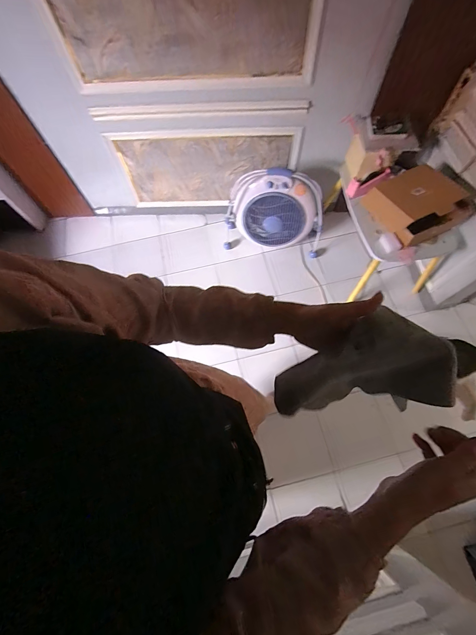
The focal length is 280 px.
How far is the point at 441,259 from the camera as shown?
1410mm

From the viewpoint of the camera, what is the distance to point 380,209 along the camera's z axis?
4.061 ft

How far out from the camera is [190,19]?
3.490 ft

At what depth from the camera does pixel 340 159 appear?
149.3 centimetres

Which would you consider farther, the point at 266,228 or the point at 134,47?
the point at 266,228

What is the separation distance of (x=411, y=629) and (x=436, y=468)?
0.52 metres

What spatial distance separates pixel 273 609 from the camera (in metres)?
0.29

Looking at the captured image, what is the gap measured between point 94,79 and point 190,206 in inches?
31.44

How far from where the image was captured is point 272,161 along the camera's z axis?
157.9 cm

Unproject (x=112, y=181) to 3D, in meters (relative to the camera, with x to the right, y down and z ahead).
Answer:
(-0.781, -0.848, 1.758)

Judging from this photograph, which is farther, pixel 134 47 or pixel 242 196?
pixel 242 196

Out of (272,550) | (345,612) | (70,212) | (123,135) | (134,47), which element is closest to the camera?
(345,612)

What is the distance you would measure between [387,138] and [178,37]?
37.28 inches

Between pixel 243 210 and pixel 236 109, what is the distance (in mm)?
462

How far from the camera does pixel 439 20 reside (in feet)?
3.27

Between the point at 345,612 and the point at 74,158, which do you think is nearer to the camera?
the point at 345,612

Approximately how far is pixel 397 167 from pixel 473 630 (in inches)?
63.17

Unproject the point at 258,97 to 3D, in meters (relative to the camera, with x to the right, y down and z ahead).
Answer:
(0.095, -1.002, 1.289)

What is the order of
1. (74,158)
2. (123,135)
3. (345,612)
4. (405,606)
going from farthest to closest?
(74,158) → (123,135) → (405,606) → (345,612)

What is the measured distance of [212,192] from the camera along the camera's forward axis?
1808mm

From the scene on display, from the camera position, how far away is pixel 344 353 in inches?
12.90

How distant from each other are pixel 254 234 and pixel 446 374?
1.53m

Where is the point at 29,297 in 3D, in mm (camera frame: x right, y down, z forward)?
(-139, -13, 189)
